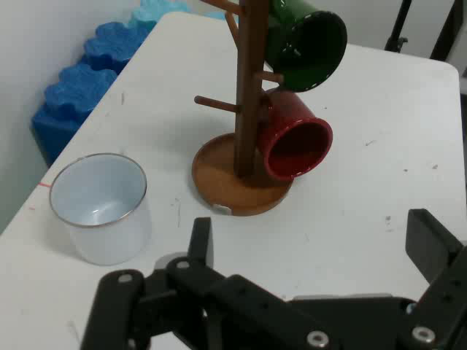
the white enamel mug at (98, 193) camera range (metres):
0.574
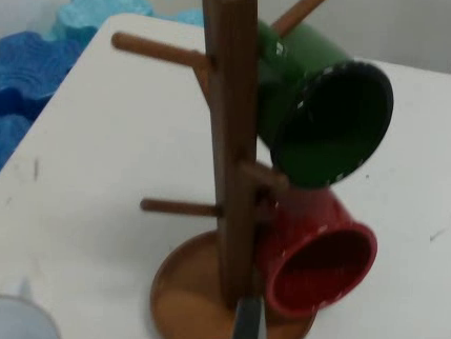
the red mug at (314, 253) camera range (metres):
0.557
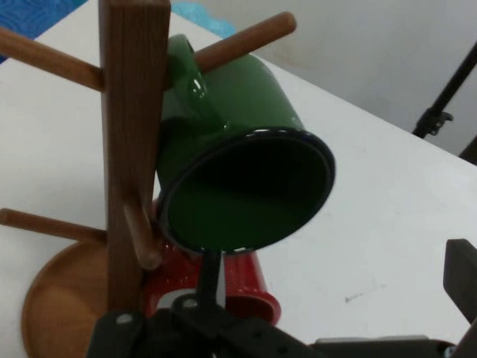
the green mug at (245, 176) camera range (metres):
0.295
